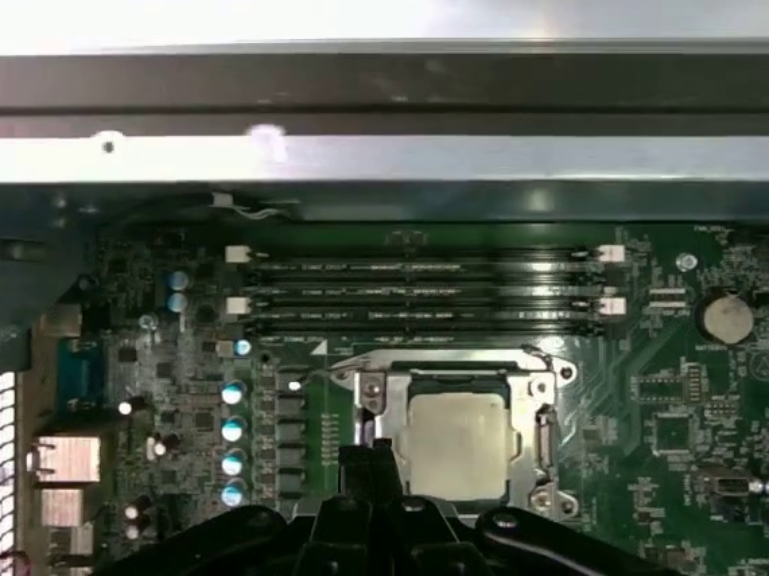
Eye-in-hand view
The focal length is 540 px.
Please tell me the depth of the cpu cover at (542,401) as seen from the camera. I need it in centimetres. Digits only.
22

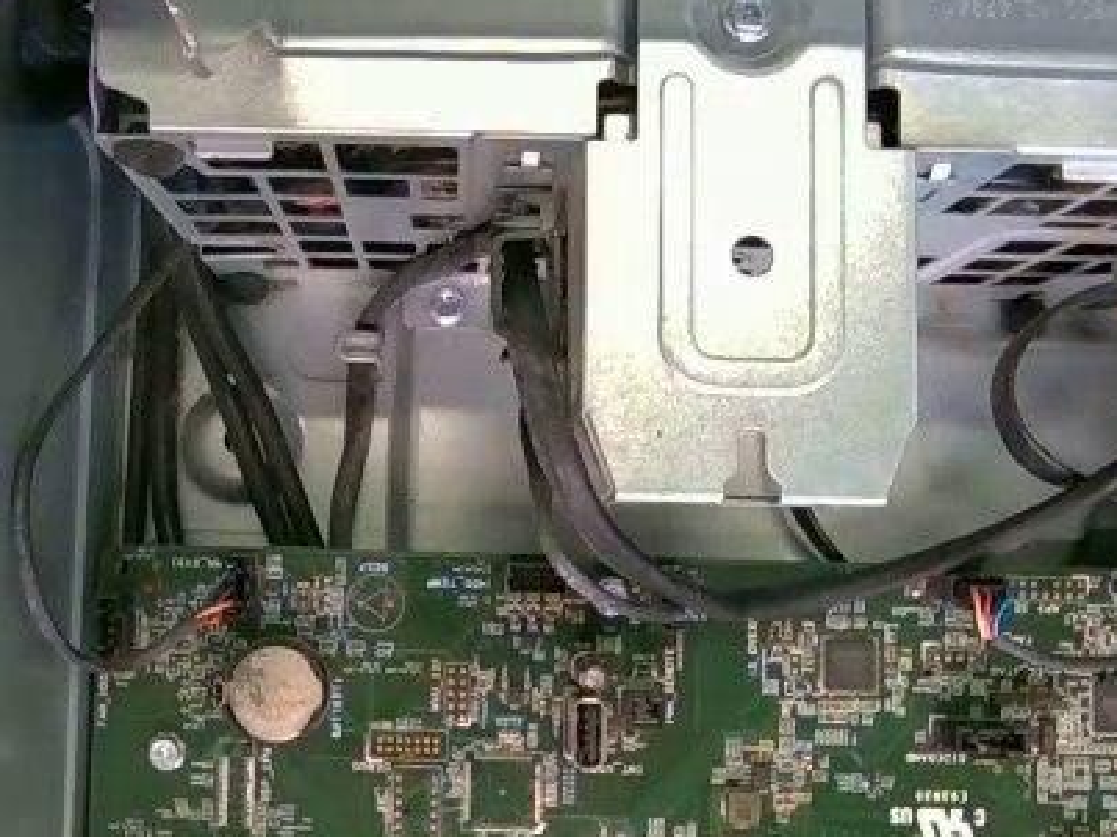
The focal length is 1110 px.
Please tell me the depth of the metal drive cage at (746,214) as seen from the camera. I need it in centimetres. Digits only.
16

